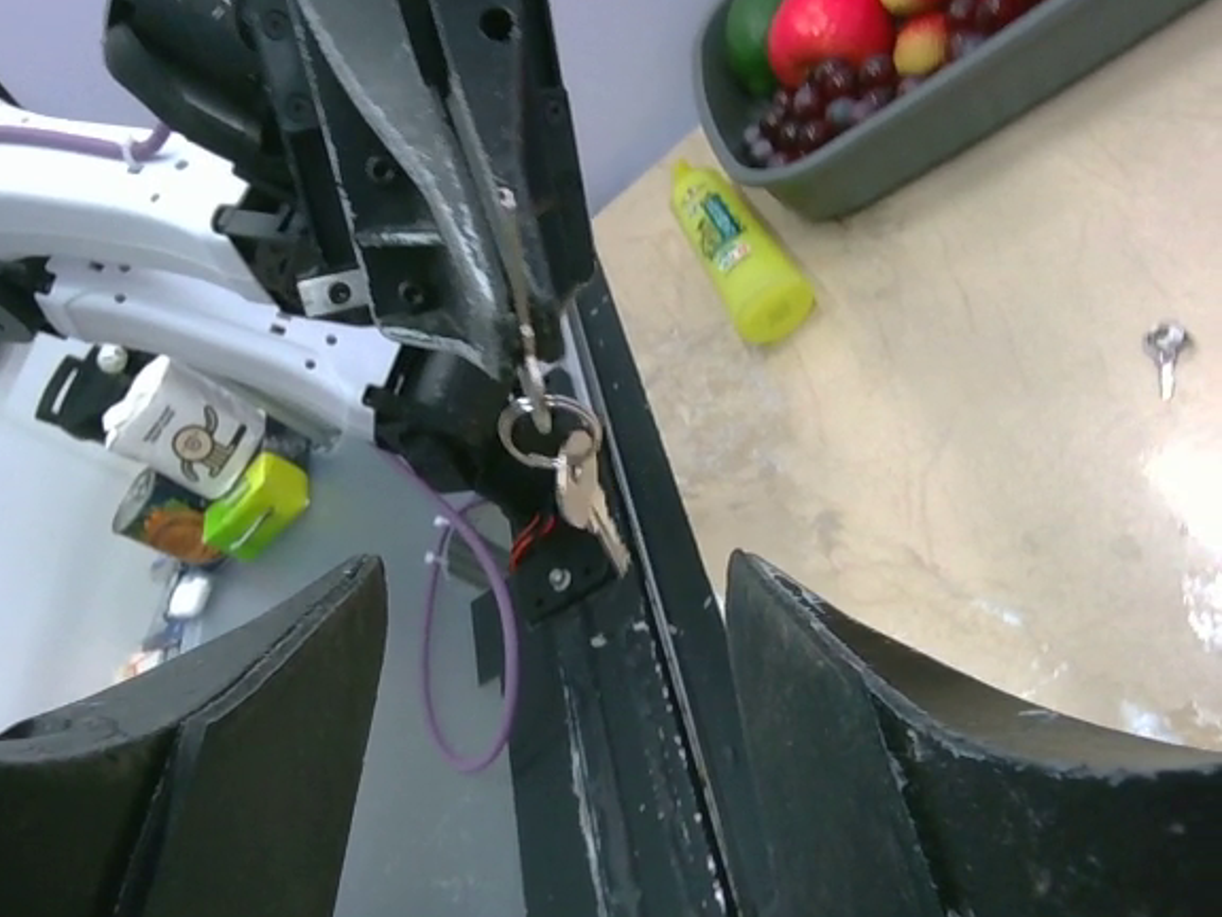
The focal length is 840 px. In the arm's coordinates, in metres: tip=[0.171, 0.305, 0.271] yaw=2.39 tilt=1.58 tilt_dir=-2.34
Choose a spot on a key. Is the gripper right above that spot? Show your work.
Key: at (1167, 338)
Where the gripper would land: (1025, 873)
Offset right in the image: about 0.128 m
Offset up in the image: about 0.184 m
Image right, in the arm's axes = (cos(yaw), sin(yaw)) = (cos(2.39), sin(2.39)) = (-0.731, 0.683)
Image up, in the arm's axes = (-sin(yaw), cos(yaw)) = (-0.683, -0.731)
Move = offset right * image right + offset up * image up = 0.128 * (-0.731, 0.683) + 0.184 * (-0.683, -0.731) = (-0.219, -0.047) m
Target = tip + move = (0.171, 0.305) + (-0.219, -0.047) = (-0.048, 0.258) m
Distance to move = sqrt((-0.219)^2 + (-0.047)^2) = 0.224 m
Lined up (within 0.02 m)? 0.224 >= 0.02, so no
